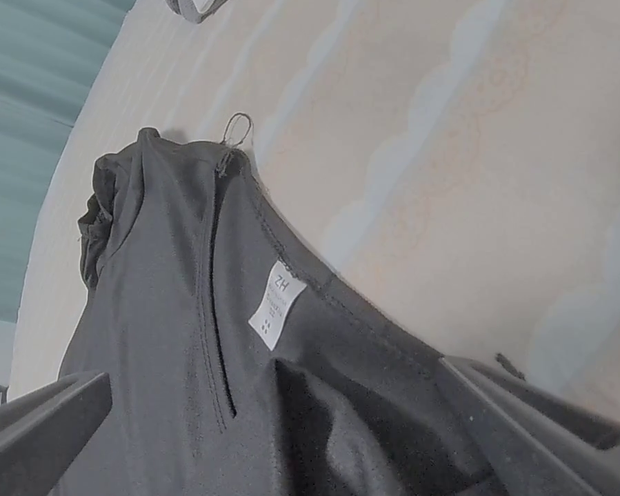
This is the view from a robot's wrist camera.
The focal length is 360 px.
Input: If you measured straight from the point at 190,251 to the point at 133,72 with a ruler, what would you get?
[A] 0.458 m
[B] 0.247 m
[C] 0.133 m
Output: [A]
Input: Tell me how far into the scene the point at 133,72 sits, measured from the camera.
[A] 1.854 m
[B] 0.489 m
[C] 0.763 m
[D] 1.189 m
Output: [B]
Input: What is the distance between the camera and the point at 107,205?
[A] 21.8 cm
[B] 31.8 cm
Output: [B]
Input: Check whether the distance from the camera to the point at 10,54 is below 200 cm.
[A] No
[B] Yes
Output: [B]
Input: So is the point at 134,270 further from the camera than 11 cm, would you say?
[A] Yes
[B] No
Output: [A]
